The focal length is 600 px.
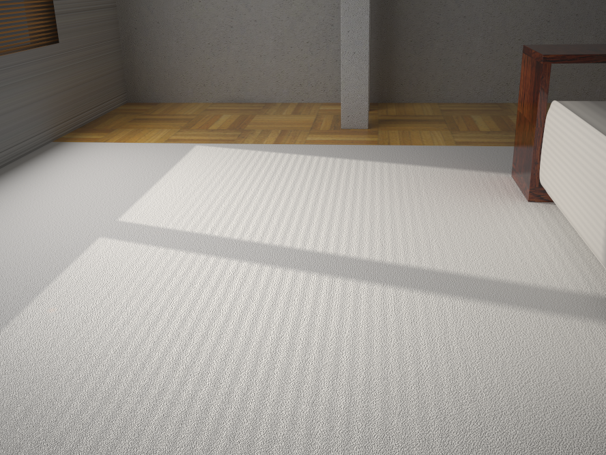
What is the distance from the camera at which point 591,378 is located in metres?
1.75

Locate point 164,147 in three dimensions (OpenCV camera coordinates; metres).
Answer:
(-0.94, -0.54, 4.05)

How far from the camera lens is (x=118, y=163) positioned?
3737mm

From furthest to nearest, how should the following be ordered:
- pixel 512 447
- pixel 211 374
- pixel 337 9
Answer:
pixel 337 9 → pixel 211 374 → pixel 512 447

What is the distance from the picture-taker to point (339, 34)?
506 centimetres

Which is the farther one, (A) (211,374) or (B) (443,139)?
(B) (443,139)

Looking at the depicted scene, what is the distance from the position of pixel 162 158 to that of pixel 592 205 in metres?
2.55

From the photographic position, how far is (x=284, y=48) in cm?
516

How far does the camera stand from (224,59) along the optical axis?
5259 millimetres

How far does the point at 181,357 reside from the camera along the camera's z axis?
1.87 meters

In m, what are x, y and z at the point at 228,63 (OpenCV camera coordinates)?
(-0.66, -1.46, 5.27)

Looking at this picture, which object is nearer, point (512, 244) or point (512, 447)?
point (512, 447)

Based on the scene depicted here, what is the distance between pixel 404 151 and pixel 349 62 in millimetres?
840

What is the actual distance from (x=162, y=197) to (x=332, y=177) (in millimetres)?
945

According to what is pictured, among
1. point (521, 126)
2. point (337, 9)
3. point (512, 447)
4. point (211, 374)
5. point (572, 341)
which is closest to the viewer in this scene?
point (512, 447)

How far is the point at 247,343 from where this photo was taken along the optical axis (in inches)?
76.0

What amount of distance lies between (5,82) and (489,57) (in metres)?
3.71

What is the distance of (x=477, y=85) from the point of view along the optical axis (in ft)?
16.7

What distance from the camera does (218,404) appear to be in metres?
1.67

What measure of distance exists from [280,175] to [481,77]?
8.23 ft

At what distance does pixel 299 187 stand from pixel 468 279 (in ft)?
4.04

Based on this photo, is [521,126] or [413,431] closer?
[413,431]

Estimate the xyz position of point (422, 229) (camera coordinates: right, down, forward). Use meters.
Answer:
(0.53, 0.01, 2.71)
